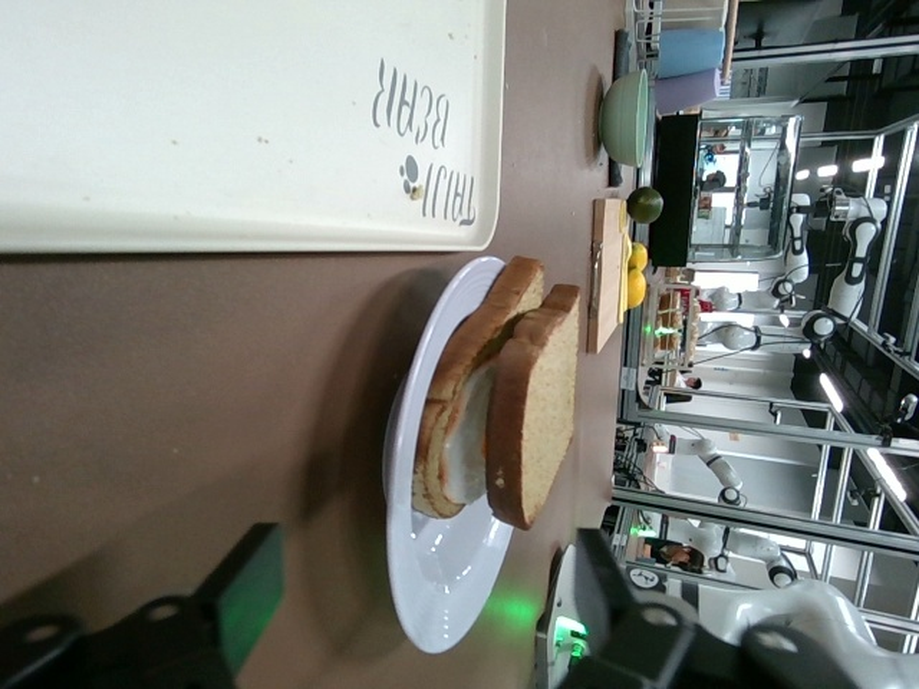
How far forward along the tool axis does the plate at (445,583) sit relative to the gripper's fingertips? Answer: Ignoring sideways offset, the plate at (445,583) is ahead of the fingertips along the tool axis by 0.147 m.
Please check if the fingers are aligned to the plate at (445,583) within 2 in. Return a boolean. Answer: False
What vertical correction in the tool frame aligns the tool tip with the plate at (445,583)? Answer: The up/down offset of the plate at (445,583) from the tool axis, in the gripper's own frame, is 0.085 m down.
